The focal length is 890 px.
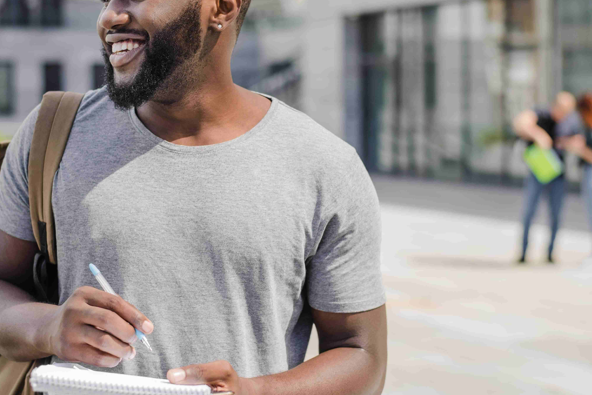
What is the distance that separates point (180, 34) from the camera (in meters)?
1.71

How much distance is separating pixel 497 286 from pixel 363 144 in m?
13.2

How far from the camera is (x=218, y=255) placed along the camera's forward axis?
169cm

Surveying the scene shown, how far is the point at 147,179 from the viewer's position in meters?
1.72

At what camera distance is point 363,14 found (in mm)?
21154

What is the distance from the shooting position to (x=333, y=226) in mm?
1768

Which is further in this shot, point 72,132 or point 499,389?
point 499,389

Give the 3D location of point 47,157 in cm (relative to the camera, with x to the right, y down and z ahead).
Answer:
(-50, -8, 177)

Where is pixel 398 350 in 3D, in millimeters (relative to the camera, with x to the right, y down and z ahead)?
(726, 1082, 6270)

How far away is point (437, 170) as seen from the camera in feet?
65.0

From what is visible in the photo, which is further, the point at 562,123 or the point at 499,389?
the point at 562,123

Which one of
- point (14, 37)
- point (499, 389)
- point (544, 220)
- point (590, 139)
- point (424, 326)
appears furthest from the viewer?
point (14, 37)

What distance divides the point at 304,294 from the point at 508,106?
16.8 m

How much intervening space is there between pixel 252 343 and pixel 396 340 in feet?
16.2

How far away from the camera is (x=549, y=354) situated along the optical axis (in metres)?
6.15

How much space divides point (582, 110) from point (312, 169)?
27.4ft

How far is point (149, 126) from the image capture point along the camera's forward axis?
5.94 ft

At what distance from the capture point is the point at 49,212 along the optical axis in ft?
5.76

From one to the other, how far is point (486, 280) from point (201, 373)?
25.5 feet

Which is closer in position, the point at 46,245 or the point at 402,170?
the point at 46,245

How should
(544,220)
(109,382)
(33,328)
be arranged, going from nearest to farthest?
(109,382), (33,328), (544,220)

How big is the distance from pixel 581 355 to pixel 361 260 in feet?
15.7

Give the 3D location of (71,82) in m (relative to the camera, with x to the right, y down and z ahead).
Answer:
(-7.11, -3.64, 27.94)
